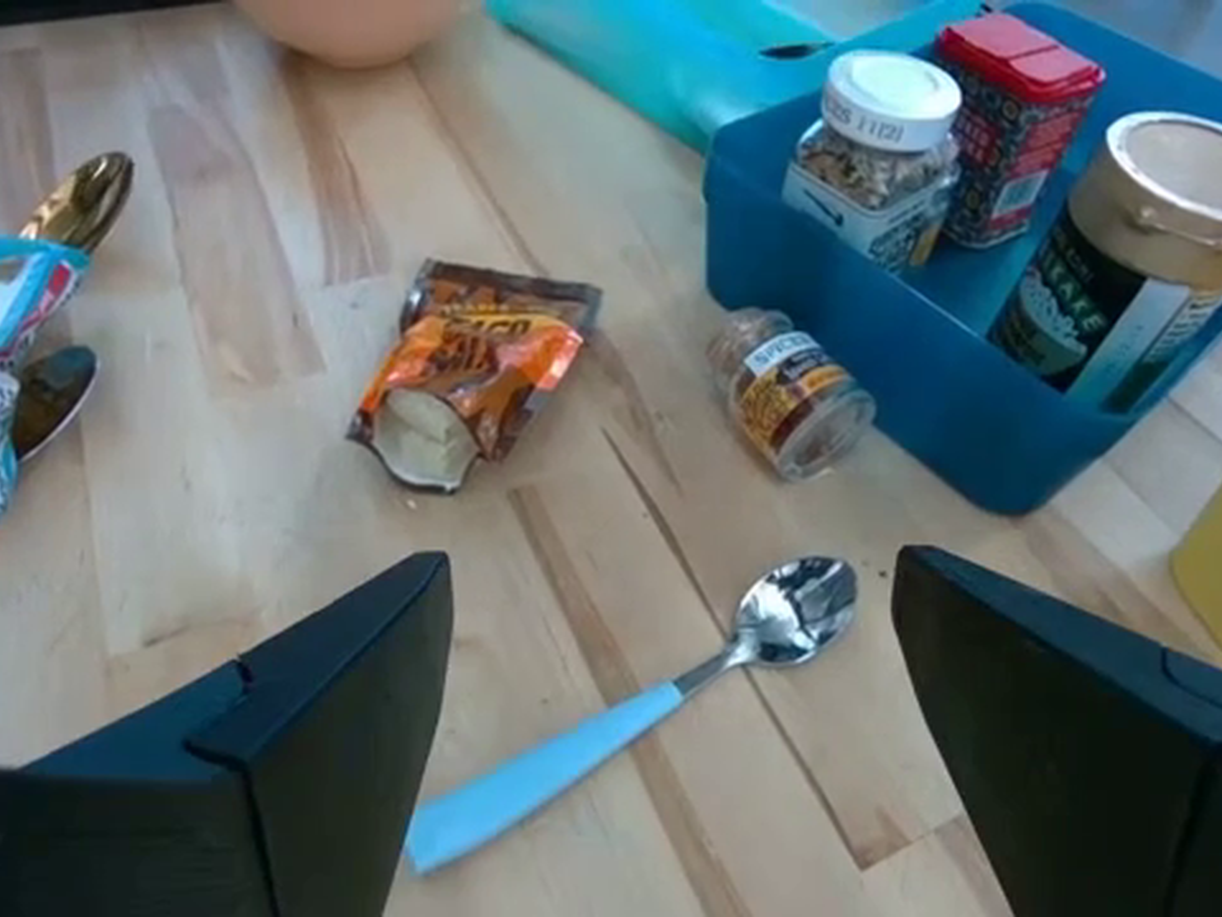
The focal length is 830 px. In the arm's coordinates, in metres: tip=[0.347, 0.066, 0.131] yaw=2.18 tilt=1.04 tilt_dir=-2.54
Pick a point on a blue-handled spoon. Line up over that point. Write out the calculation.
Blue-handled spoon: pixel (637, 709)
Going straight down, the gripper lands at: (650, 861)
Error right in the image ≈ -0.003 m
Error up in the image ≈ 0.039 m
Image right, in the arm's axes = (cos(yaw), sin(yaw)) = (cos(2.18), sin(2.18)) = (-0.572, 0.820)
Image up, in the arm's axes = (-sin(yaw), cos(yaw)) = (-0.820, -0.572)
Move = error right * image right + error up * image up = -0.003 * (-0.572, 0.820) + 0.039 * (-0.820, -0.572) = (-0.030, -0.025) m
Target = tip + move = (0.347, 0.066) + (-0.030, -0.025) = (0.317, 0.041) m
Distance to move = sqrt((-0.030)^2 + (-0.025)^2) = 0.039 m
Lined up before moving (within 0.02 m)? 0.039 >= 0.02, so no
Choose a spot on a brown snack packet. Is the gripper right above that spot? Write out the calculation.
Brown snack packet: pixel (462, 370)
Going straight down, the gripper lands at: (650, 861)
Error right in the image ≈ -0.063 m
Error up in the image ≈ 0.150 m
Image right, in the arm's axes = (cos(yaw), sin(yaw)) = (cos(2.18), sin(2.18)) = (-0.572, 0.820)
Image up, in the arm's axes = (-sin(yaw), cos(yaw)) = (-0.820, -0.572)
Move = error right * image right + error up * image up = -0.063 * (-0.572, 0.820) + 0.150 * (-0.820, -0.572) = (-0.087, -0.137) m
Target = tip + move = (0.347, 0.066) + (-0.087, -0.137) = (0.260, -0.071) m
Distance to move = sqrt((-0.087)^2 + (-0.137)^2) = 0.162 m
Lined up (within 0.02 m)? 0.162 >= 0.02, so no
